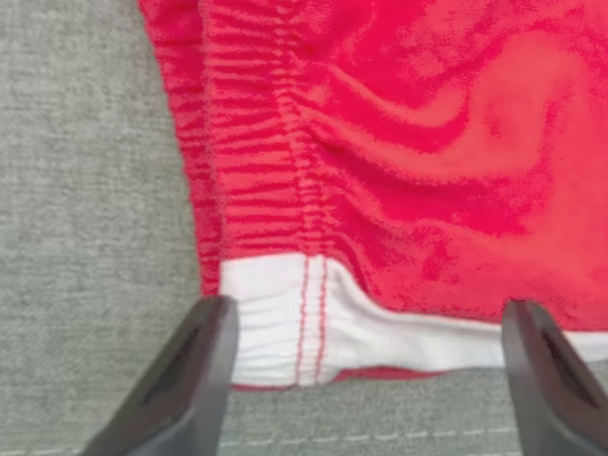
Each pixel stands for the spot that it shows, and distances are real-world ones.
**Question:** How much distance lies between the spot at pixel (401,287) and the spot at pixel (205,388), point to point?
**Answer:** 4.9 cm

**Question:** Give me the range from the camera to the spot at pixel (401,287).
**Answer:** 12.4 cm

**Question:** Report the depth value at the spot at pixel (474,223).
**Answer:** 12.6 cm

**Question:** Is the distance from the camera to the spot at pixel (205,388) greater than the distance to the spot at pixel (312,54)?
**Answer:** No

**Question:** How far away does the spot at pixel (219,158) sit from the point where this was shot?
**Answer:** 11.7 cm

